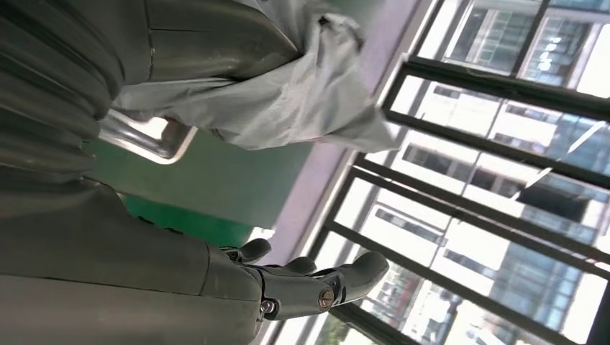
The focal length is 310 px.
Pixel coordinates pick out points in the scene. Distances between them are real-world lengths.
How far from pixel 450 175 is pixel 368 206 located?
2.765 feet

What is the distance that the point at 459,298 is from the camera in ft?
8.658

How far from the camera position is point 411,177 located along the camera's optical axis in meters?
3.103

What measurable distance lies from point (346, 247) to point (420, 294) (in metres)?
0.777

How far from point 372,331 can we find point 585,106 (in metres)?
2.721

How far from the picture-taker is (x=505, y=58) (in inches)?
119.52

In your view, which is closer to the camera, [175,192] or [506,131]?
[175,192]

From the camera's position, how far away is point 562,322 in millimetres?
2375

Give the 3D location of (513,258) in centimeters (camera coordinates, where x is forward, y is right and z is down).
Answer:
(260.7, 177.5, 69.7)

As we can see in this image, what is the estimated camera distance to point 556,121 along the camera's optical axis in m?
2.790

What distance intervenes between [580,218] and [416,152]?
1.428 metres

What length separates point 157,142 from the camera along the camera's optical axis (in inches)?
11.70

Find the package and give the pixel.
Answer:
(287, 93)

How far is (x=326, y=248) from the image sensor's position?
10.187ft

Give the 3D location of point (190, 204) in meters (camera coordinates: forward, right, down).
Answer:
(0.485, -0.178, 0.044)

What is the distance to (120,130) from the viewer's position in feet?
0.883
